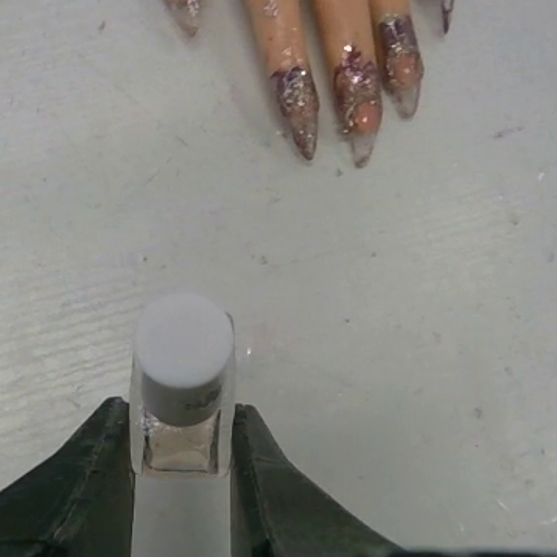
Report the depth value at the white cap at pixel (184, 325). About 10.1cm
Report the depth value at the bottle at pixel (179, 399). About 10.7cm
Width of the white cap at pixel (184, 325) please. About 1.5cm
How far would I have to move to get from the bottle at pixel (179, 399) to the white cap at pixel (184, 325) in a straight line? About 1.3cm
